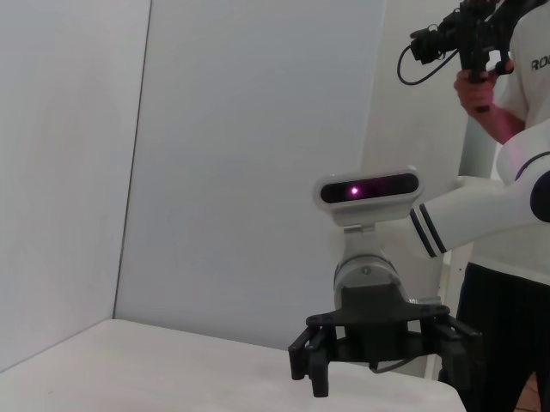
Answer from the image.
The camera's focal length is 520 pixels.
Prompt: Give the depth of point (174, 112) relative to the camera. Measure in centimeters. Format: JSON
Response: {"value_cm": 91.5}

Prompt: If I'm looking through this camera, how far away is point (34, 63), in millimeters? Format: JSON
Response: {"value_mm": 623}

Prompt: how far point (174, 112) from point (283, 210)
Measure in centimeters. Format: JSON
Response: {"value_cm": 25.7}

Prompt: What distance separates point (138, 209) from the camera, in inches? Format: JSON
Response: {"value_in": 36.8}

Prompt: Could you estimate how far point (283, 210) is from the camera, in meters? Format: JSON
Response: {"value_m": 0.905}

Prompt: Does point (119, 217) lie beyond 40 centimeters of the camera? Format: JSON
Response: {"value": true}

